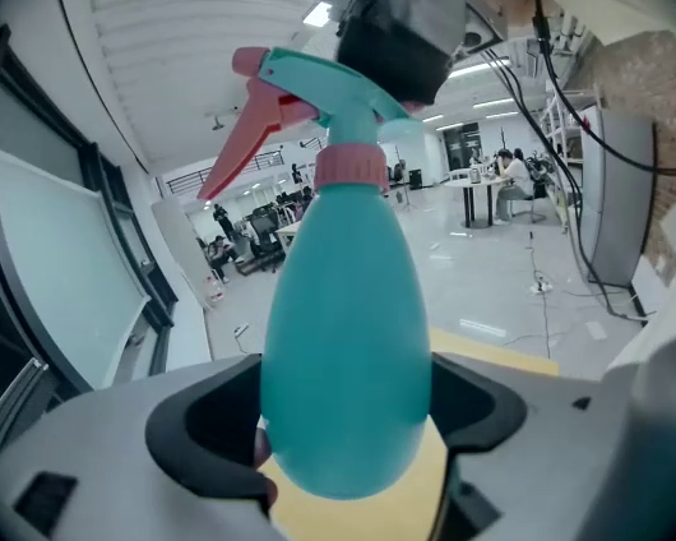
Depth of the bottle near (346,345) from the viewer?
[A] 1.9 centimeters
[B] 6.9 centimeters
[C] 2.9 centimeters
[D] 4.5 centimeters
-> B
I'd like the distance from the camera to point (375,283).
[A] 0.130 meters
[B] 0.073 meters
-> B
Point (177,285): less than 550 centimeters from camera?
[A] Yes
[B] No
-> A
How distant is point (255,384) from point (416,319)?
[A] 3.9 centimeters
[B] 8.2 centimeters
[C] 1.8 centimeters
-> B
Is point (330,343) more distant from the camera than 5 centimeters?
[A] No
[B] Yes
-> B
